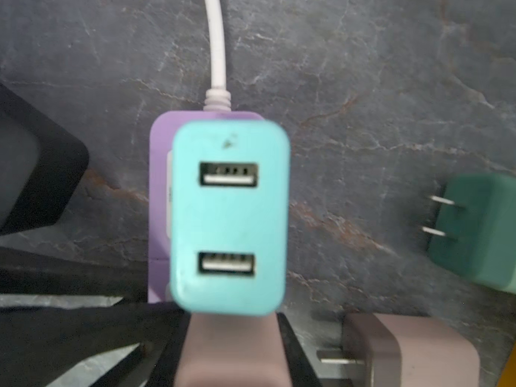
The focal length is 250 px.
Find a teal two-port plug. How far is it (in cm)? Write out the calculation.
Location: (230, 156)
Edges: (171, 215), (287, 218)
Size in the image = √((287 - 171)² + (218 - 215)²) = 116 px
Physical size ≈ 2.5 cm
Distance = focal length · physical size / size in the image = 250 · 2.5 / 116 = 5.4 cm
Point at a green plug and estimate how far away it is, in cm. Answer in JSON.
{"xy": [509, 233], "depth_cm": 9.5}
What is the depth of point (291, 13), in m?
0.124
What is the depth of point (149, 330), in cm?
8.8
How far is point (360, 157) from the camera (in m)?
0.124
